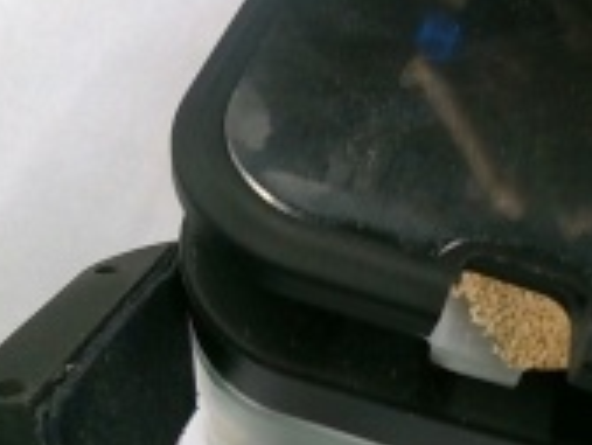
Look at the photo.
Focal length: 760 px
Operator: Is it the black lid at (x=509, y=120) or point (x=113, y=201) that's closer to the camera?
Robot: The black lid at (x=509, y=120), it seems.
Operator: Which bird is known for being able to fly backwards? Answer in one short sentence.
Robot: The hummingbird can fly backwards.
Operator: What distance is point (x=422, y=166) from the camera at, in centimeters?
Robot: The camera is 7.6cm from point (x=422, y=166).
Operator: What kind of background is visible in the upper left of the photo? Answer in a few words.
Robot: A plain, pale surface
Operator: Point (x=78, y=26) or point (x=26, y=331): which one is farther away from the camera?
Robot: Point (x=78, y=26) sits farther back.
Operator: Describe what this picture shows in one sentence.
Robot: A close-up shows a glossy black object with rounded corners, a patch of grainy tan material near its edge, and a dark gripper-like part at the lower left against a pale background.
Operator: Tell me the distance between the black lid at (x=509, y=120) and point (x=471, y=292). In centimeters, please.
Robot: Looks like 2.2cm.
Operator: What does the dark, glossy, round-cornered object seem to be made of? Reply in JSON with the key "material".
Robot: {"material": "plastic"}
